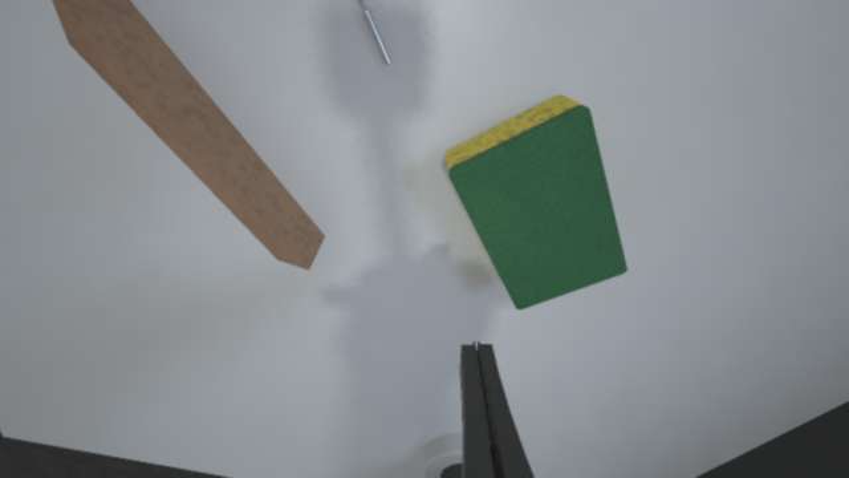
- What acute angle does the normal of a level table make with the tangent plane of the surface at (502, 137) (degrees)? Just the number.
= 1
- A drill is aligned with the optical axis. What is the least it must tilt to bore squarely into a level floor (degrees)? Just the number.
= 33
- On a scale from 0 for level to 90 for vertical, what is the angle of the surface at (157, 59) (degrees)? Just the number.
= 90
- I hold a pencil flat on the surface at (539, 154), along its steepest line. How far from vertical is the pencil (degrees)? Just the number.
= 90
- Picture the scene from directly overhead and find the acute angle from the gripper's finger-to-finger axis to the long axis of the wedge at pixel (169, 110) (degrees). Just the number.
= 63
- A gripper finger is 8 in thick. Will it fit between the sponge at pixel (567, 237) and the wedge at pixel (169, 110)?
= no
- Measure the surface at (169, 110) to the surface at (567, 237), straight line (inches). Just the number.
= 8
